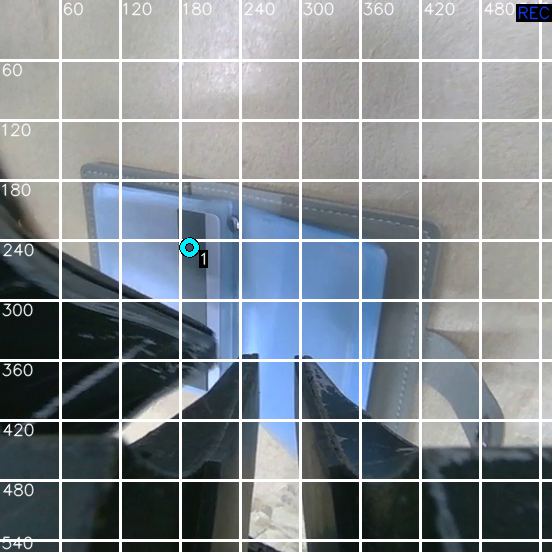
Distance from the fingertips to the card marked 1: 3.3 in.
